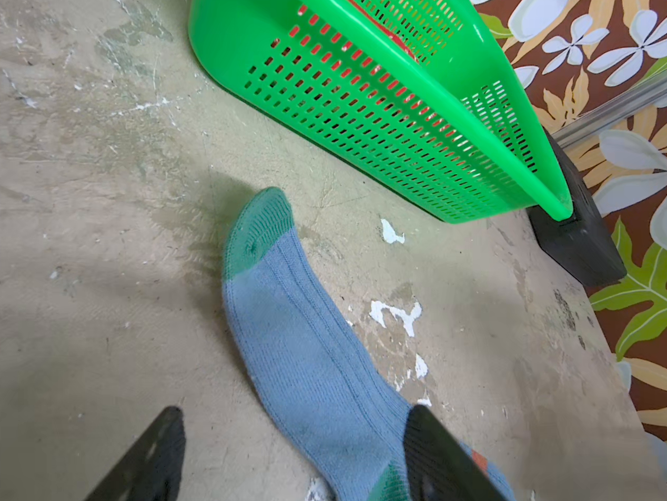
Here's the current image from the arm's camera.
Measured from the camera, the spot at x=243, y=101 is 22.9 cm away.
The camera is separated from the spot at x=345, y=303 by 22.8 cm.
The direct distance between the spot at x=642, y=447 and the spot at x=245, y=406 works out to 62.4 cm.
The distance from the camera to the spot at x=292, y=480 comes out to 16.3 cm.
